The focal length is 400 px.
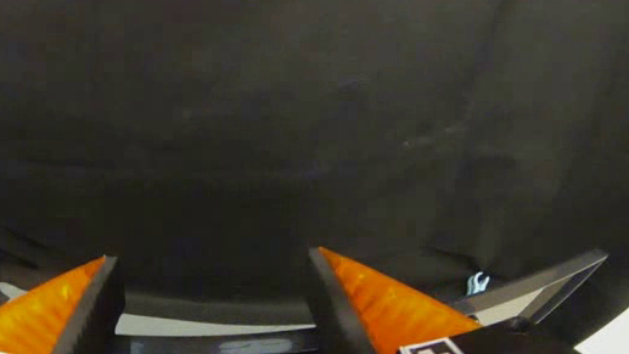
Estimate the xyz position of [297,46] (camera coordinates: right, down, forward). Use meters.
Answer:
(-0.020, -0.219, 0.562)

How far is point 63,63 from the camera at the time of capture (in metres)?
0.506

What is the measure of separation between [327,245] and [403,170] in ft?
0.879

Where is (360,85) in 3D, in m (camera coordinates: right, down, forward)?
(0.079, -0.164, 0.629)

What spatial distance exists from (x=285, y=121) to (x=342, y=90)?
11.0 centimetres

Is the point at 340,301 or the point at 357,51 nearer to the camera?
the point at 340,301

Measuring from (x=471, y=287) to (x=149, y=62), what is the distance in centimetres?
117.2

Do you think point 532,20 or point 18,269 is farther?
point 18,269

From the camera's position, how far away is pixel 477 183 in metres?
0.854

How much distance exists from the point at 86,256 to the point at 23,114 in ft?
1.605

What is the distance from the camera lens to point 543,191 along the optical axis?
0.871m

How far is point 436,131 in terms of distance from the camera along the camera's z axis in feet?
2.393

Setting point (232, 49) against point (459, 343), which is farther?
point (232, 49)

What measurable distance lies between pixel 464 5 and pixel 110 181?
73.5cm

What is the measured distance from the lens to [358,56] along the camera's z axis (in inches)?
23.32

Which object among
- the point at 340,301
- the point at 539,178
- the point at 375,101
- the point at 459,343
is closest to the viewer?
the point at 459,343

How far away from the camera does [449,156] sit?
78.2 cm

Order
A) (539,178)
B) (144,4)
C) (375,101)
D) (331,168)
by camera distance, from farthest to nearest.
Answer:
(539,178) → (331,168) → (375,101) → (144,4)

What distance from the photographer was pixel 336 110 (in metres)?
0.653

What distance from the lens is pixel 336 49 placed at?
577mm

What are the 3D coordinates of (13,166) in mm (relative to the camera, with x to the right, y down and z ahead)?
(-605, 0, 650)

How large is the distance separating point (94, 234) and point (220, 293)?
38.7 cm

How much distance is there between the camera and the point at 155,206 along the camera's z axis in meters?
0.754
